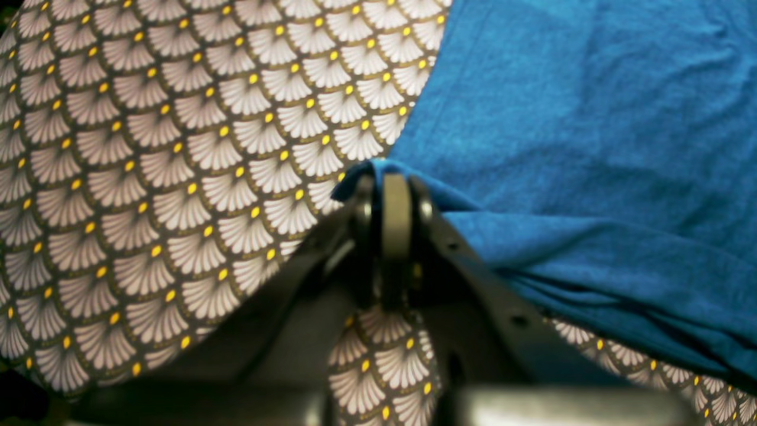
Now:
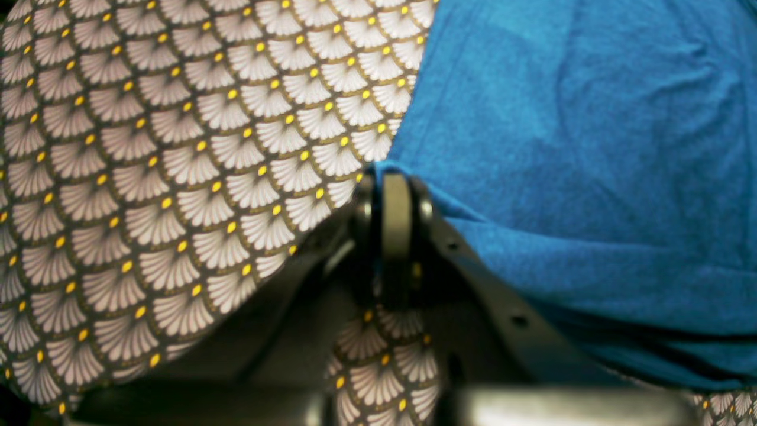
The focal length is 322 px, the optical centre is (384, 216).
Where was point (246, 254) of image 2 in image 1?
[272, 238]
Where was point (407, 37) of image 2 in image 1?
[428, 17]
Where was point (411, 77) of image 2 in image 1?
[432, 58]
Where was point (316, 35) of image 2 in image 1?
[335, 17]
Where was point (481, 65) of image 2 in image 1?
[503, 44]
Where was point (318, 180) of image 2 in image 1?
[340, 163]
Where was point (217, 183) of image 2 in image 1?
[242, 168]
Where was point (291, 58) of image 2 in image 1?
[311, 41]
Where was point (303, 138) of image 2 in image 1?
[324, 122]
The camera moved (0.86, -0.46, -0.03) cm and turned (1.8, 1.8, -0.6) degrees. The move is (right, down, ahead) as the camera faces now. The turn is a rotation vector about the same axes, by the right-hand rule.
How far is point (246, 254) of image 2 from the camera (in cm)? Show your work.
Match in image 1: (272, 238)
Lens distortion: small
Without the rotation = (272, 238) rotated by (-1.8, -1.8, 0.6) degrees = (260, 247)
Shift in x = 260 - 246 = 14 px
Pixels from centre = 260 - 384 = -124 px
Depth = (focal length * move right - pixels from centre * move ahead) / shift = (322 * 0.86 - (-124) * (-0.03)) / 14 = (276.92 - 3.72) / 14 = 273.2 / 14 = 19.5 cm
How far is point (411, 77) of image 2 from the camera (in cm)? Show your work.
Match in image 1: (432, 58)
Lens distortion: small
Without the rotation = (432, 58) rotated by (-1.8, -1.8, 0.6) degrees = (423, 71)
Shift in x = 423 - 411 = 12 px
Pixels from centre = 423 - 384 = 39 px
Depth = (focal length * move right - pixels from centre * move ahead) / shift = (322 * 0.86 - 39 * (-0.03)) / 12 = (276.92 - (-1.17)) / 12 = 278.09 / 12 = 23.2 cm
